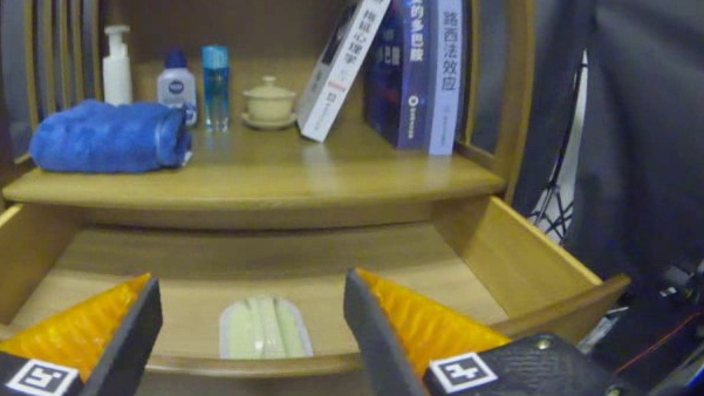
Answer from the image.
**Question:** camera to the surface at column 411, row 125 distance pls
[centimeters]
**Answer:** 50.6 cm

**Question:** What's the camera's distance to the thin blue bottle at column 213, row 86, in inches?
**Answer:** 20.7 in

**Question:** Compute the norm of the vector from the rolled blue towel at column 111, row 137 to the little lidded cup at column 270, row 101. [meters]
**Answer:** 0.265 m

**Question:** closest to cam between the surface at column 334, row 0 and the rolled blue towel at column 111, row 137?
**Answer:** The rolled blue towel at column 111, row 137

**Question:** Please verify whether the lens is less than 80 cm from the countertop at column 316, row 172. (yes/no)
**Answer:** Yes

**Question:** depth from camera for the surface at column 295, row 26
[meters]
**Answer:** 0.601 m

